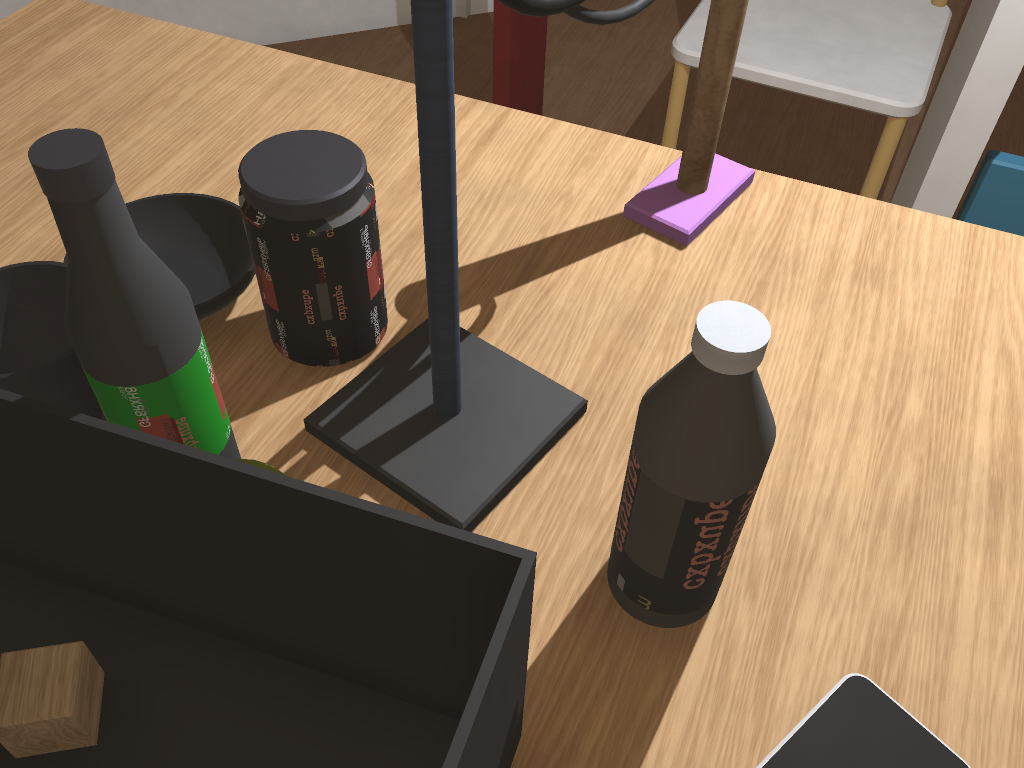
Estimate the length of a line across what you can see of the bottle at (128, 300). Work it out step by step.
Real size ≈ 5.6 cm
Edge pixels: (64, 321), (182, 283)
Size in pixels = √((182 - 64)² + (321 - 283)²) = 124 px
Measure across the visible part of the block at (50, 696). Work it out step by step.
Real size ≈ 4.9 cm
Edge pixels: (43, 647), (59, 750)
Size in pixels = √((59 - 43)² + (750 - 647)²) = 104 px
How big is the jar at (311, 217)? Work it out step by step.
Real size ≈ 15.0 cm
Edge pixels: (291, 131), (346, 362)
Size in pixels = √((346 - 291)² + (362 - 131)²) = 237 px
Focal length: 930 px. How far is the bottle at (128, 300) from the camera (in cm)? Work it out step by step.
Depth = focal length × real size / size in pixels = 930 × 5.6 / 124 = 42.0 cm
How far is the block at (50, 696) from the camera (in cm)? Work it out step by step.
Depth = focal length × real size / size in pixels = 930 × 4.9 / 104 = 43.8 cm
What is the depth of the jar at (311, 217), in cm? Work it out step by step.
Depth = focal length × real size / size in pixels = 930 × 15.0 / 237 = 58.9 cm
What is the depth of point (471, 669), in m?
0.415
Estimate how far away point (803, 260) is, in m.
0.710
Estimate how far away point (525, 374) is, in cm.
60.4
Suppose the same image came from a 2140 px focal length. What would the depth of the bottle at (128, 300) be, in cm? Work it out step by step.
Depth = focal length × real size / size in pixels = 2140 × 5.6 / 124 = 96.6 cm
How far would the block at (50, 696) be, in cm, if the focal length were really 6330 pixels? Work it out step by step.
Depth = focal length × real size / size in pixels = 6330 × 4.9 / 104 = 298.2 cm
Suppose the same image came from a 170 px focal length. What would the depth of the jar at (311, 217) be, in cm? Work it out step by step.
Depth = focal length × real size / size in pixels = 170 × 15.0 / 237 = 10.8 cm
